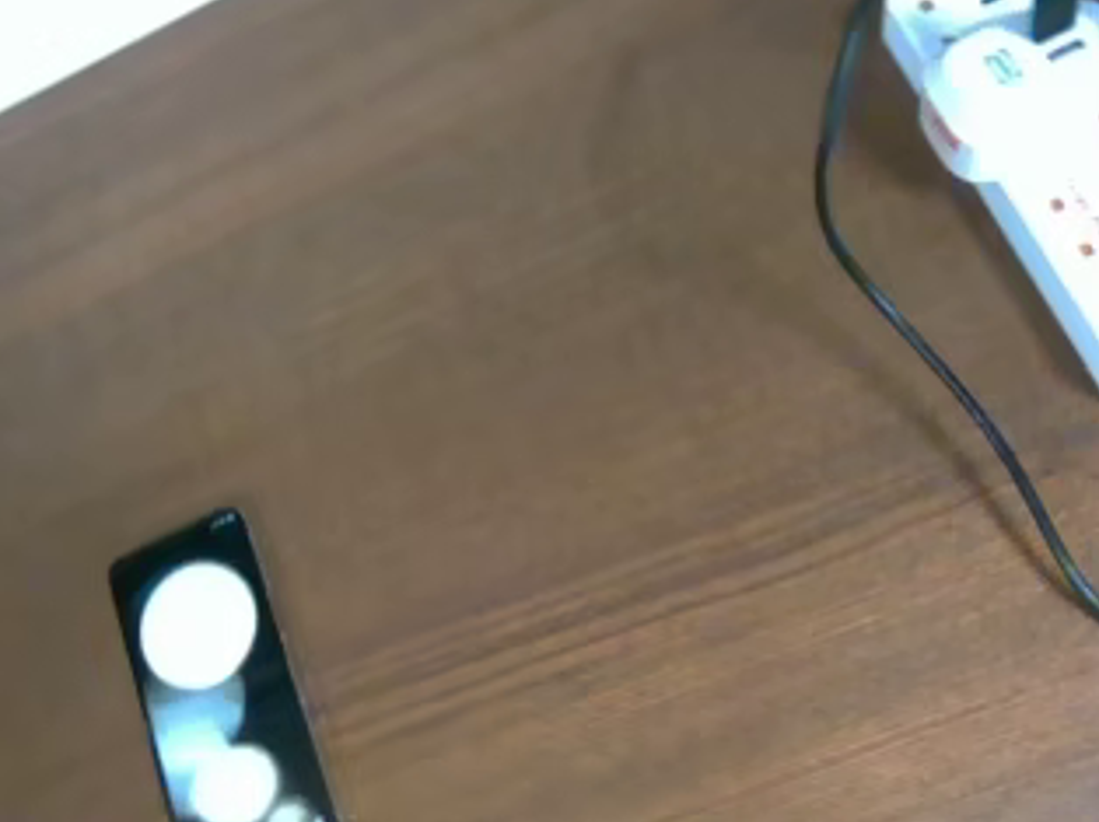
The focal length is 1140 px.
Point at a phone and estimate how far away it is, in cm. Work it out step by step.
Location: (215, 683)
Endpoints: (148, 729), (296, 684)
Apparent size = √((296 − 148)² + (729 − 684)²) = 155 px
Actual size ≈ 7.0 cm
Depth = focal length × actual size / apparent size = 1140 × 7.0 / 155 = 51.5 cm
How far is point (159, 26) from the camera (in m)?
0.63
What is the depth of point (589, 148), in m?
0.53
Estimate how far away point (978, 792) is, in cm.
40.7
